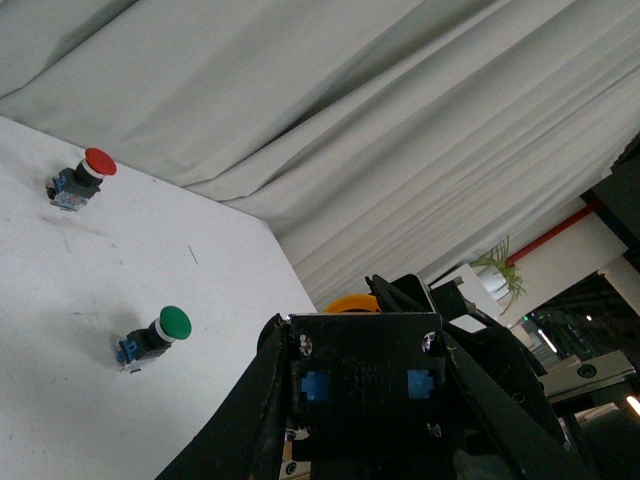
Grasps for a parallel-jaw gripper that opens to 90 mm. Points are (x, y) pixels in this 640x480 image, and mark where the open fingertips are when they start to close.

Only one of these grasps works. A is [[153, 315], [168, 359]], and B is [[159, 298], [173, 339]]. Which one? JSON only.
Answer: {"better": "A", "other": "finger_hits_object"}

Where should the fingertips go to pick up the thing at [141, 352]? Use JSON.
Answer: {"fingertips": [[149, 312], [165, 361]]}

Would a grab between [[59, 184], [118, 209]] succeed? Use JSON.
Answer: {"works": false, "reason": "misses"}

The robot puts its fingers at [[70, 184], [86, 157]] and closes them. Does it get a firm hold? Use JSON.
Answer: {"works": true}

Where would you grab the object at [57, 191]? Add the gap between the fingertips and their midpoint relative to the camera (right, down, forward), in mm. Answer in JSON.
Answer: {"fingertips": [[57, 162], [110, 184]], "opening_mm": 67, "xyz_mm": [-275, -84, 464]}

